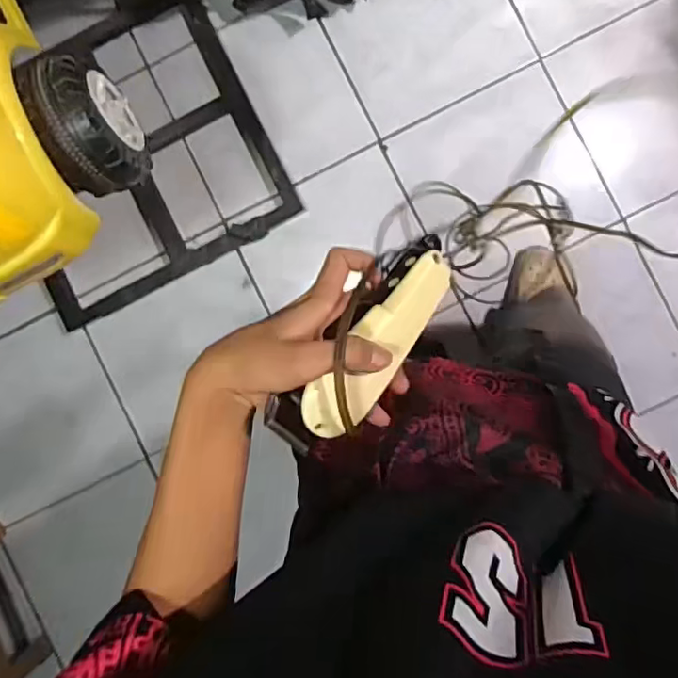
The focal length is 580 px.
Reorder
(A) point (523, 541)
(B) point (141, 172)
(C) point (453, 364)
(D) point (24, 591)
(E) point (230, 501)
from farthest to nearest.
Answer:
1. (D) point (24, 591)
2. (B) point (141, 172)
3. (C) point (453, 364)
4. (E) point (230, 501)
5. (A) point (523, 541)

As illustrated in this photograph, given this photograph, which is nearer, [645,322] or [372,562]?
[372,562]

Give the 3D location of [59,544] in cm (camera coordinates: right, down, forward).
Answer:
(-64.5, 45.9, 150.9)

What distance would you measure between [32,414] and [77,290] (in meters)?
0.35

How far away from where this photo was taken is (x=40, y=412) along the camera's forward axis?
4.934 ft

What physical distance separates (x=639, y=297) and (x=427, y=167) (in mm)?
516

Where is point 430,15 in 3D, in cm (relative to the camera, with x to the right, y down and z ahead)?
(20.8, -72.7, 119.0)

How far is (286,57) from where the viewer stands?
1221 millimetres

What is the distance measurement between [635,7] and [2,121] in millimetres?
1250

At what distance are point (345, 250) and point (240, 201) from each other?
959 millimetres

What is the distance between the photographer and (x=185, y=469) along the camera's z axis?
1.280 ft

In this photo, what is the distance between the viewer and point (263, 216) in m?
1.30

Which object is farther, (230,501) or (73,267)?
(73,267)

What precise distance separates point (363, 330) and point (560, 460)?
178 millimetres

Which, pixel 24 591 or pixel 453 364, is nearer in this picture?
pixel 453 364

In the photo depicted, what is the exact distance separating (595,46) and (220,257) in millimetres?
961

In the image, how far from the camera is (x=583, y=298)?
1209 millimetres

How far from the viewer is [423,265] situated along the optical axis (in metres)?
0.39

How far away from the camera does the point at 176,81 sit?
1.27 meters

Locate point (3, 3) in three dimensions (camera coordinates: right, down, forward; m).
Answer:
(-0.357, -0.361, 0.588)

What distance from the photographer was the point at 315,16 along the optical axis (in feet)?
3.87

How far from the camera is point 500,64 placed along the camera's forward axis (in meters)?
1.19

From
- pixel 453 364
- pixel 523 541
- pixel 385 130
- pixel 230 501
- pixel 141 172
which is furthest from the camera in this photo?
pixel 385 130
